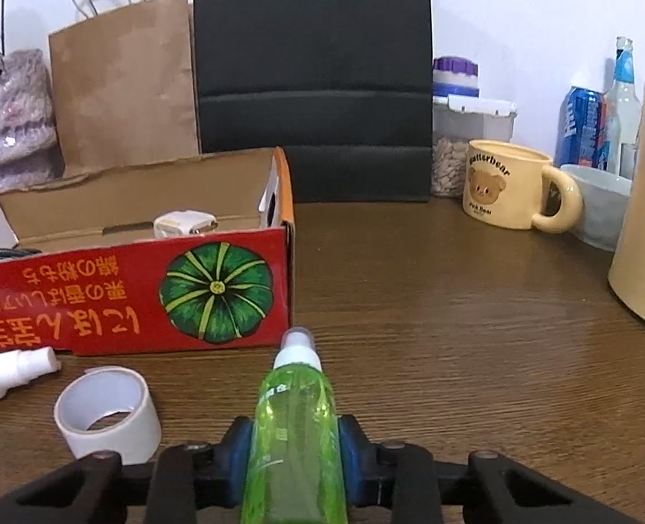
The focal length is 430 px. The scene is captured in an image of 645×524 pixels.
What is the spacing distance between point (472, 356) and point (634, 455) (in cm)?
10.9

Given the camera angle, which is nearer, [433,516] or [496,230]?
[433,516]

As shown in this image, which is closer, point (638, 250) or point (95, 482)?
point (95, 482)

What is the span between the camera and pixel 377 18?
0.399 metres

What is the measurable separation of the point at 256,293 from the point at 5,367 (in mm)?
147

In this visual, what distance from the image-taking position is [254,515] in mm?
87

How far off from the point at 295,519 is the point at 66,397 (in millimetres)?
131

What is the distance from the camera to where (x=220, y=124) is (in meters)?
0.441

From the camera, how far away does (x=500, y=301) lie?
28.1 cm

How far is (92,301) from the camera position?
0.672 feet

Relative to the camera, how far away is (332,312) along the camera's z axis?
0.268m

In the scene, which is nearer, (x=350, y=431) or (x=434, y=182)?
(x=350, y=431)

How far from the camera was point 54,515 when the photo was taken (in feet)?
0.169

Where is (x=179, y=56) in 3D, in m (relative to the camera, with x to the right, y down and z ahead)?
(-0.165, -0.254, 0.455)

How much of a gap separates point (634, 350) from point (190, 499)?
0.285 m

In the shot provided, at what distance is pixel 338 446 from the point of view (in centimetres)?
11.2

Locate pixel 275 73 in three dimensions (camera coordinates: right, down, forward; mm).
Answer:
(-46, -202, 423)
